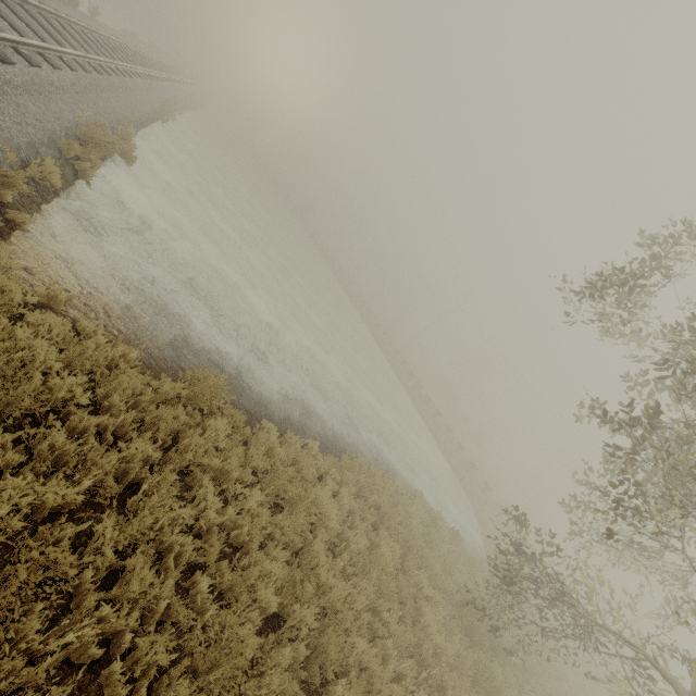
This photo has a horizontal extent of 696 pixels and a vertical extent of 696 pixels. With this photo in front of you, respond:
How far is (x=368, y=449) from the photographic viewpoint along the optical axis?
1306 centimetres

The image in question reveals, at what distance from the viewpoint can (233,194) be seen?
2756 cm

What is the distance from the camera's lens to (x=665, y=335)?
26.4ft

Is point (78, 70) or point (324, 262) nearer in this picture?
point (78, 70)

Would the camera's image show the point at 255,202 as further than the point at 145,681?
Yes

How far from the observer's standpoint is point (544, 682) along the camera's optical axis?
11.0m

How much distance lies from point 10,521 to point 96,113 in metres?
12.5

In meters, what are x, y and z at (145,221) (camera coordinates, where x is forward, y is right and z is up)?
(10.35, -6.03, 3.77)

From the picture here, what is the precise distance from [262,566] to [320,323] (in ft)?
58.8

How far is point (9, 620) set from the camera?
2.63 m

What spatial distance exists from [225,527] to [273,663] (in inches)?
69.7

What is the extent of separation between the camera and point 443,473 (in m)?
22.9

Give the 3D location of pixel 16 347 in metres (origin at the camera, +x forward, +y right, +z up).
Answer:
(3.92, -3.73, 0.01)

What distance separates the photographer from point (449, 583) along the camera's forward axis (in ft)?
29.9

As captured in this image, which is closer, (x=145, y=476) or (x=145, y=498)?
(x=145, y=498)

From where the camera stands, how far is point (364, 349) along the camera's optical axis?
3073 cm

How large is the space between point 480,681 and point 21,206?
43.9 feet

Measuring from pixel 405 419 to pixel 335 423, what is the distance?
1385cm

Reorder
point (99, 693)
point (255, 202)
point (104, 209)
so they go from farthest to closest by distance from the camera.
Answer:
1. point (255, 202)
2. point (104, 209)
3. point (99, 693)

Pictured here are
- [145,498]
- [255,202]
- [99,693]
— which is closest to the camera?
[99,693]

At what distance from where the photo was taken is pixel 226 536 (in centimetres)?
506

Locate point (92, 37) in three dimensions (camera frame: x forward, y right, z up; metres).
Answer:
(15.88, -11.63, 14.16)
